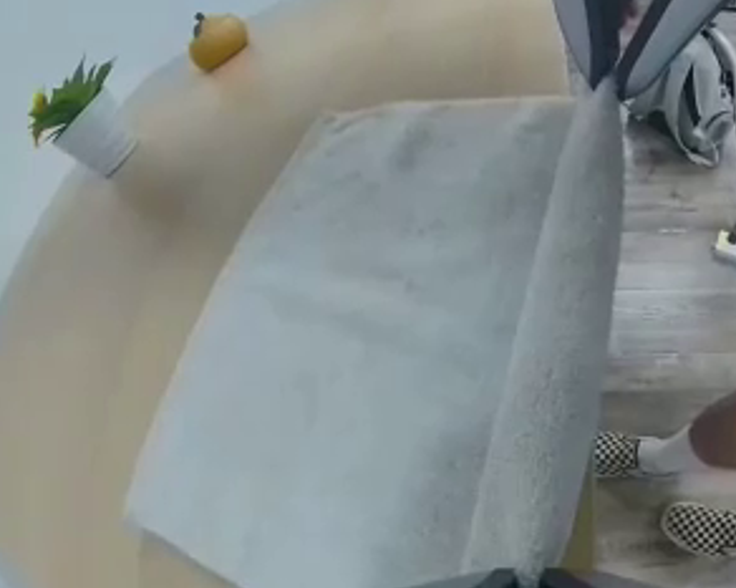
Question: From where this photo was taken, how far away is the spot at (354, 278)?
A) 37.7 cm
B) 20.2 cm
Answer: B) 20.2 cm

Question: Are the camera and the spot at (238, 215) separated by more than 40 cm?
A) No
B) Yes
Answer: A) No

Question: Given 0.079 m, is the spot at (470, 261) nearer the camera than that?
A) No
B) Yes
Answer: A) No

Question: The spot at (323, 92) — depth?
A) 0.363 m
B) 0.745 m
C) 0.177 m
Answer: A) 0.363 m

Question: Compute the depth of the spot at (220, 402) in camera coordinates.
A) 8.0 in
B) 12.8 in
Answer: A) 8.0 in

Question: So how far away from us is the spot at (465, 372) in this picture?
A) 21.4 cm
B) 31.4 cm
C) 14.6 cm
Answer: C) 14.6 cm

